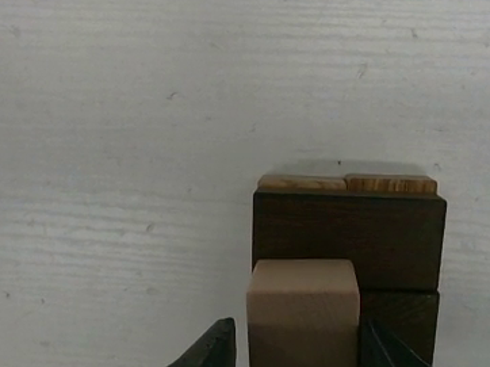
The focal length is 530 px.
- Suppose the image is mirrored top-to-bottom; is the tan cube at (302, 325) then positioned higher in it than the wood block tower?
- Yes
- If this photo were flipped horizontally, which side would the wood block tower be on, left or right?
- Left
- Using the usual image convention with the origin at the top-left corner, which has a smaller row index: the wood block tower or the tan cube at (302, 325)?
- The wood block tower
